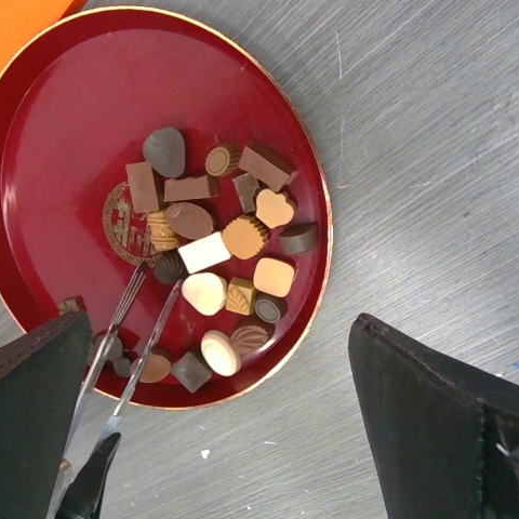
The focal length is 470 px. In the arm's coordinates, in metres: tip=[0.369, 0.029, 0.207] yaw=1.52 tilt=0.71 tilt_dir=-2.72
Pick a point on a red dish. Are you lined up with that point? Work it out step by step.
Red dish: at (127, 70)
Going straight down, the gripper lands at: (315, 229)
Error right in the image ≈ -0.143 m
Error up in the image ≈ 0.106 m
Image right, in the arm's axes = (cos(yaw), sin(yaw)) = (cos(1.52), sin(1.52)) = (0.051, 0.999)
Image up, in the arm's axes = (-sin(yaw), cos(yaw)) = (-0.999, 0.051)
Move = error right · image right + error up · image up = -0.143 · (0.051, 0.999) + 0.106 · (-0.999, 0.051) = (-0.113, -0.137) m
Target = tip + move = (0.369, 0.029) + (-0.113, -0.137) = (0.256, -0.108) m
Length of the move = √((-0.113)² + (-0.137)²) = 0.178 m
Lined up (within 0.02 m)? 0.178 ≥ 0.02, so no
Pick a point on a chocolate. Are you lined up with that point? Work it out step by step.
Chocolate: at (190, 221)
Going straight down, the gripper lands at: (315, 229)
Error right in the image ≈ -0.088 m
Error up in the image ≈ 0.001 m
Image right, in the arm's axes = (cos(yaw), sin(yaw)) = (cos(1.52), sin(1.52)) = (0.051, 0.999)
Image up, in the arm's axes = (-sin(yaw), cos(yaw)) = (-0.999, 0.051)
Move = error right · image right + error up · image up = -0.088 · (0.051, 0.999) + 0.001 · (-0.999, 0.051) = (-0.005, -0.088) m
Target = tip + move = (0.369, 0.029) + (-0.005, -0.088) = (0.364, -0.059) m
Length of the move = √((-0.005)² + (-0.088)²) = 0.088 m
Lined up (within 0.02 m)? 0.088 ≥ 0.02, so no
